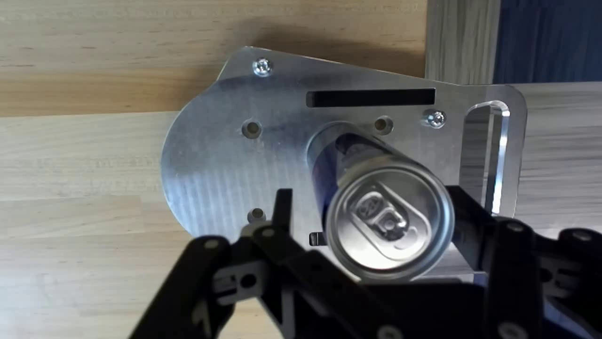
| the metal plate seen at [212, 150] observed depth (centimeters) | 26.1 |
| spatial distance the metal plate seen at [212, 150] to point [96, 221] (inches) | 4.9 |
